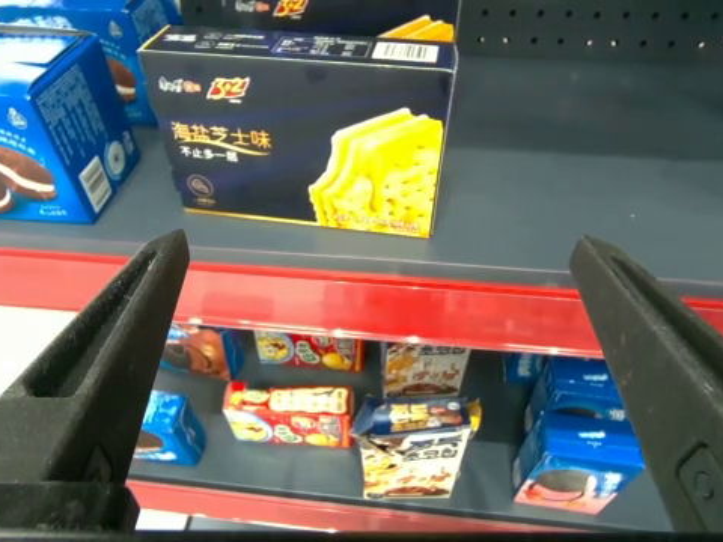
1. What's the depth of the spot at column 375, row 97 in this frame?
9 in
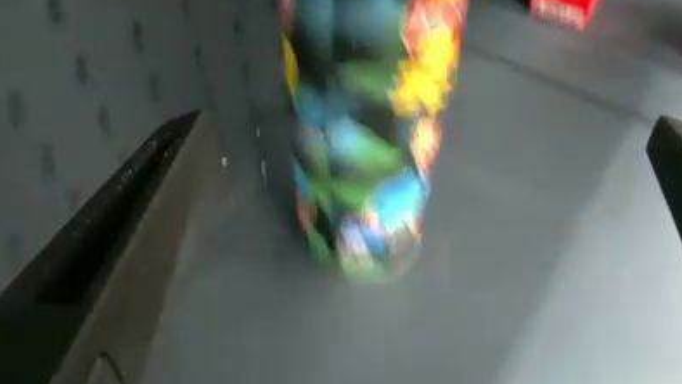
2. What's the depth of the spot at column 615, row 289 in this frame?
11 in
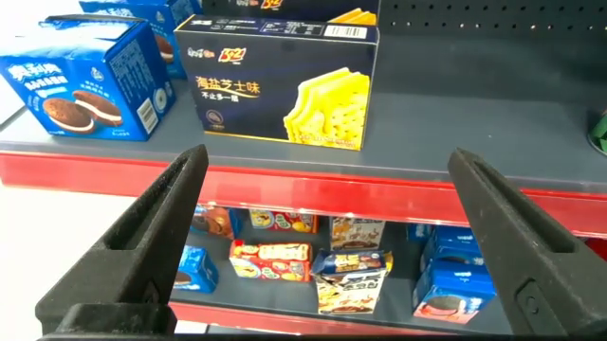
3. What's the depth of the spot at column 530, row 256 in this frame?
3 in
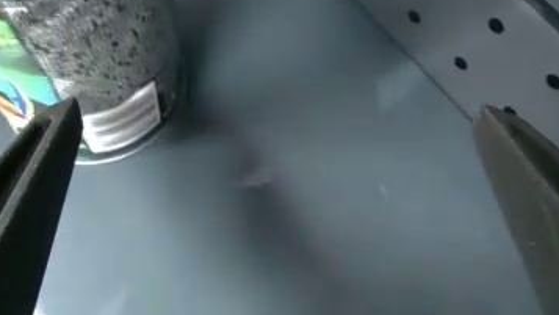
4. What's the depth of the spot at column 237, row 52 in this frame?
8 in
